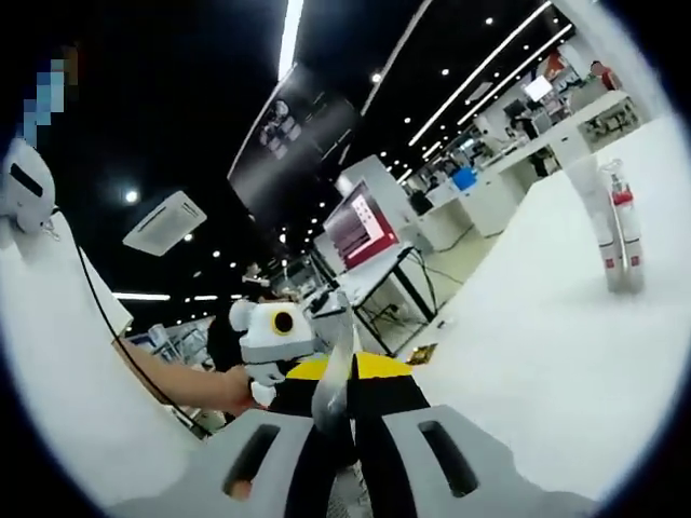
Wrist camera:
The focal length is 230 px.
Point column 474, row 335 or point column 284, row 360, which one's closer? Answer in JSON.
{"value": "point column 284, row 360"}

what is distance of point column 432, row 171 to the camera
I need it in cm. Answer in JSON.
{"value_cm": 512}

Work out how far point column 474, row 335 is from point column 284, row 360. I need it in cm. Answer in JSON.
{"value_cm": 35}

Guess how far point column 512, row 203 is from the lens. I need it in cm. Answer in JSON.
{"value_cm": 213}

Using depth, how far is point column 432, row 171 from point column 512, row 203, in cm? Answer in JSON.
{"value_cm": 334}

